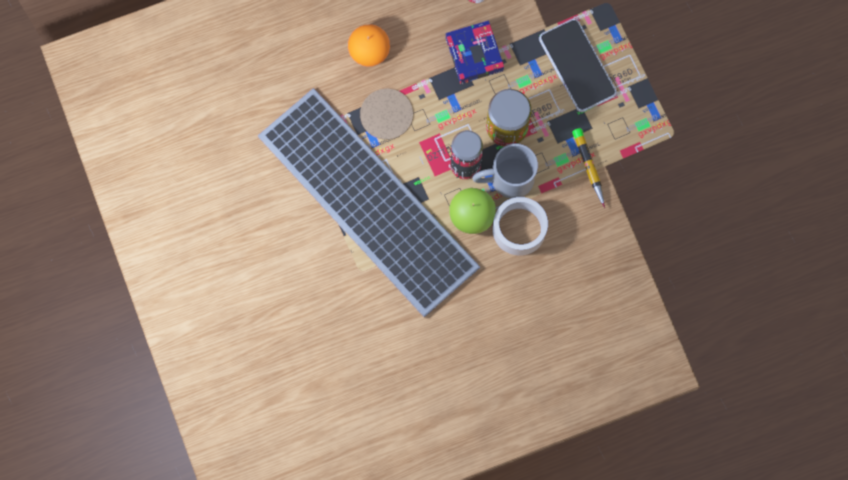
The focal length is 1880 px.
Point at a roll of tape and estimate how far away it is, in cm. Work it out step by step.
Location: (520, 205)
Edge pixels: (515, 254), (524, 198)
Size in pixels = sqrt((524 - 515)^2 + (254 - 198)^2) = 57 px
Actual size ≈ 10.1 cm
Depth = focal length * actual size / size in pixels = 1880 * 10.1 / 57 = 333.1 cm
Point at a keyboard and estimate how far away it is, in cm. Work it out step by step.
Location: (369, 202)
Edge pixels: (286, 112), (452, 292)
Size in pixels = sqrt((452 - 286)^2 + (292 - 112)^2) = 245 px
Actual size ≈ 43.2 cm
Depth = focal length * actual size / size in pixels = 1880 * 43.2 / 245 = 331.5 cm
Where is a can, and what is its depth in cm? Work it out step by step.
Location: (508, 117)
Edge pixels: (487, 114), (529, 120)
Size in pixels = sqrt((529 - 487)^2 + (120 - 114)^2) = 42 px
Actual size ≈ 7.1 cm
Depth = focal length * actual size / size in pixels = 1880 * 7.1 / 42 = 317.8 cm
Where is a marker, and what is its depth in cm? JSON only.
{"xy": [589, 163], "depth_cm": 326.5}
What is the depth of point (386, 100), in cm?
330.4
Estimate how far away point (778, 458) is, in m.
3.952
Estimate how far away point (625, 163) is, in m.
4.096
